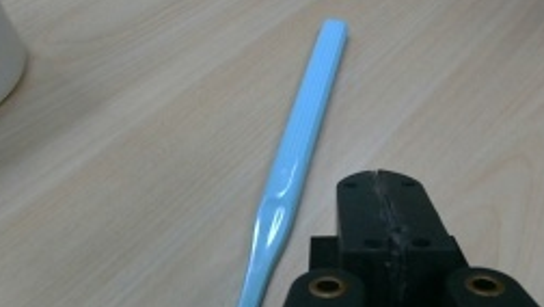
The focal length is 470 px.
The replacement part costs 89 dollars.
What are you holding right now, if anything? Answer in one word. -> Nothing
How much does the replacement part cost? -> The replacement part costs 89 dollars.
how far is it the spot at pixel (x=31, y=18) to the toothbrush at pixel (x=298, y=145)
I need it in millimetres. -> Around 147 mm, point to point.
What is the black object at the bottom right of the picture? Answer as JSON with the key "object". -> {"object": "gripper"}
What's the depth of the toothbrush at pixel (x=298, y=145) in this frame in millimetres? -> 174 mm, roughly.
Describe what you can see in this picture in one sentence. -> A slim, glossy light-blue handle that looks like a toothbrush's lies on a pale wood-grain surface, with a black gripper at the bottom right and part of a pale rounded object at the top left.
